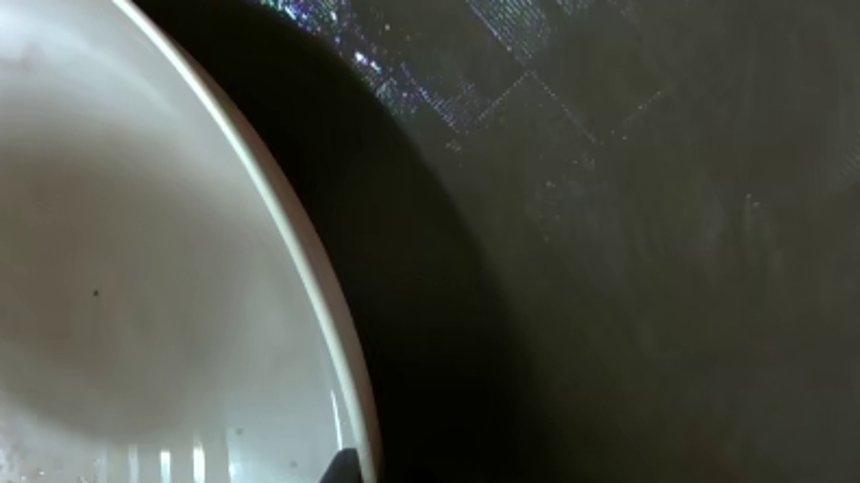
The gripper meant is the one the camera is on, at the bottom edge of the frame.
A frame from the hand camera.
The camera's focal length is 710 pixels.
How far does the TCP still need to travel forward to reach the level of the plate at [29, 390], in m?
0.037
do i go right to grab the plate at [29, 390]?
No.
